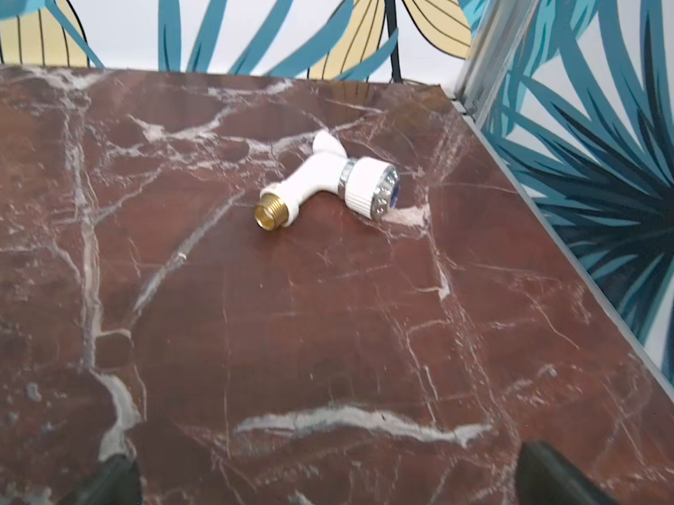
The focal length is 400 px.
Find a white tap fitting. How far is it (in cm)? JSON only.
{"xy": [357, 178], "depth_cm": 27.7}
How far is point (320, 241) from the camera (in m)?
0.276
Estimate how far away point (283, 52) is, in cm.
43.3
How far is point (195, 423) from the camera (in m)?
0.189
